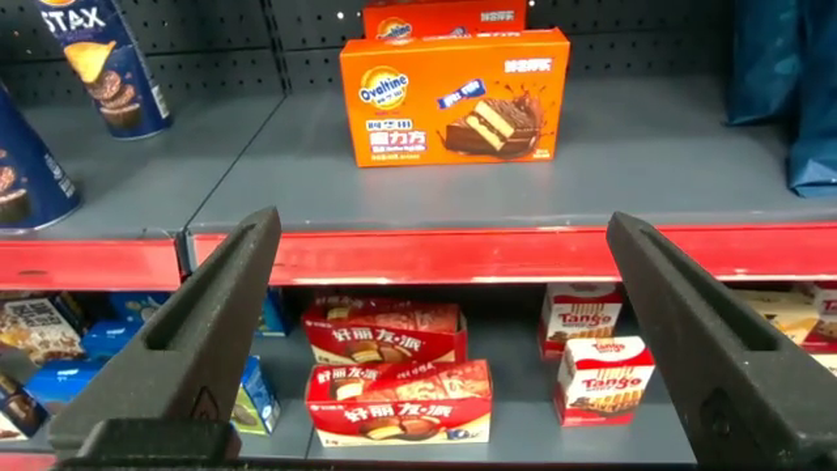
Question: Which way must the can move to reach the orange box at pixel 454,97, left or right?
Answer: right

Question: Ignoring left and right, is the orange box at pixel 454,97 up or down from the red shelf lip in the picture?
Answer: up

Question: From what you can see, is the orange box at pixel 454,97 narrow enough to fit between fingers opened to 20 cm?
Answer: yes

